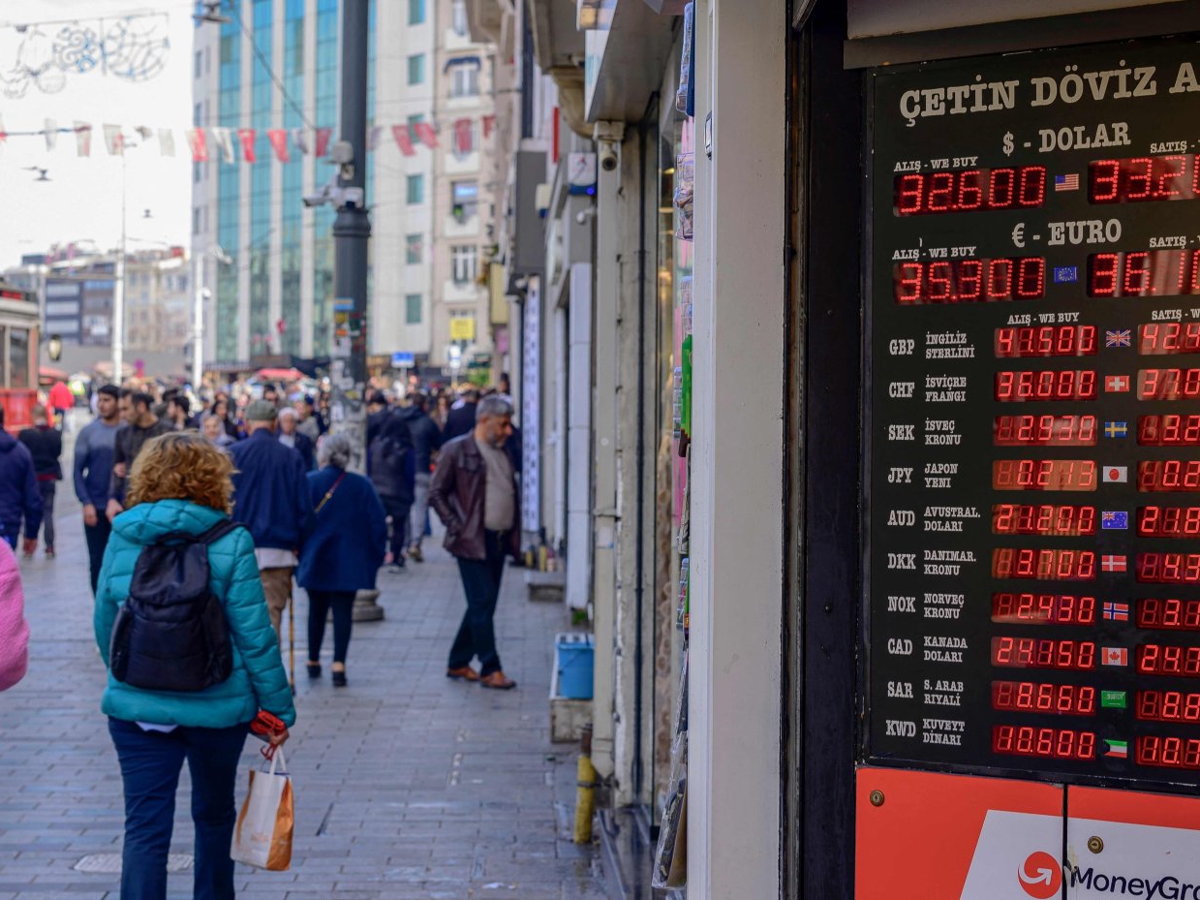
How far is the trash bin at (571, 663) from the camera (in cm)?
922.7
